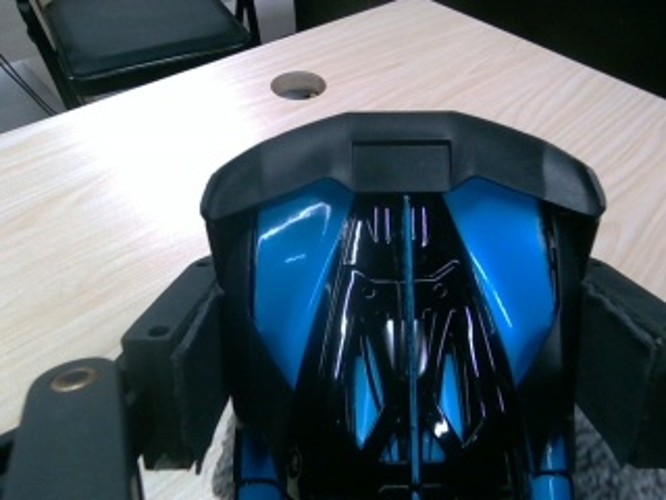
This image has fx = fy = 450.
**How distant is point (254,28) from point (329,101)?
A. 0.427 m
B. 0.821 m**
B

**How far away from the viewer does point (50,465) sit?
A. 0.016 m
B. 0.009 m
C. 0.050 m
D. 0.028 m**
C

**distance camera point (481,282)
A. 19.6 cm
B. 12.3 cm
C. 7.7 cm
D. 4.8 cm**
C

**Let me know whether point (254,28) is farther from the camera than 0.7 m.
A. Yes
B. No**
A

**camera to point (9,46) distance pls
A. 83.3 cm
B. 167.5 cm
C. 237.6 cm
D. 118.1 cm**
D

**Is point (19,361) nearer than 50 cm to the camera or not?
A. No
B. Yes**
B

